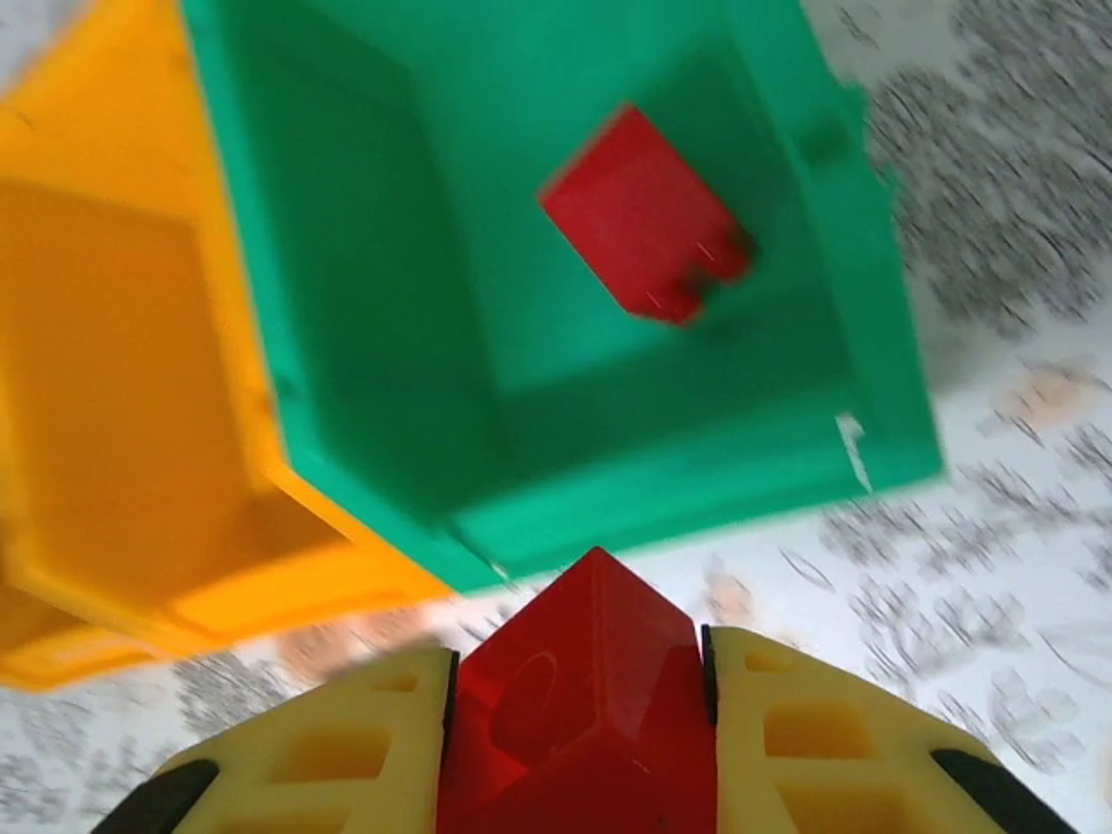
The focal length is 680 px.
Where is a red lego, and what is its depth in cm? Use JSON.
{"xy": [647, 225], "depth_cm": 15.3}
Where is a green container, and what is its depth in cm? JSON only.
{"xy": [508, 424], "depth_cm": 20.7}
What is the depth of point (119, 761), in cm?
31.7
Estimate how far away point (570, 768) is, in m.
0.067
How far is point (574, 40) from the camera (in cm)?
19.6
